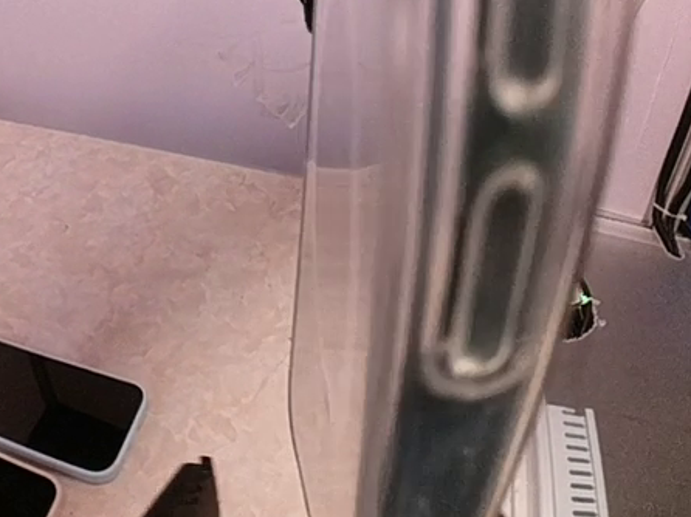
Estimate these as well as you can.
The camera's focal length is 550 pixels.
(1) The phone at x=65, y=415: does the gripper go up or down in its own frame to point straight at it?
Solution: down
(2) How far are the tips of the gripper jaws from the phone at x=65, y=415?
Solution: 0.27 meters
